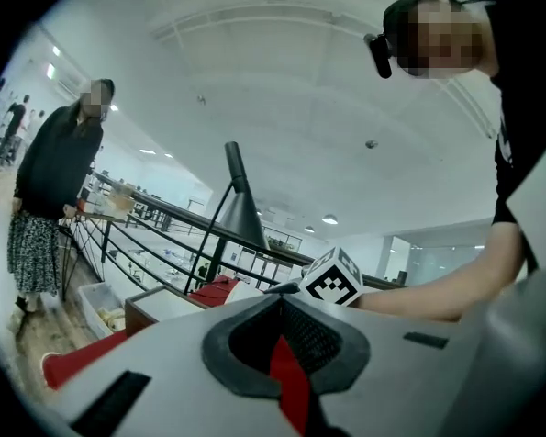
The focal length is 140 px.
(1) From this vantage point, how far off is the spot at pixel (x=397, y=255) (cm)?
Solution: approximately 382.3 cm
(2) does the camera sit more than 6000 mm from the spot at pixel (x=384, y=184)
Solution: no
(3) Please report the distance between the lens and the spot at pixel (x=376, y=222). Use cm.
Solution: approximately 354.9 cm
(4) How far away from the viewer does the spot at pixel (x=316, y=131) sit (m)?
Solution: approximately 2.838 m
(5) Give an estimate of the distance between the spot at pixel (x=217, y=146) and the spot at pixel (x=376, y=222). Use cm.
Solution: approximately 568.2 cm
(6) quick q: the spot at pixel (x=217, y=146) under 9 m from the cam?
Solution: yes
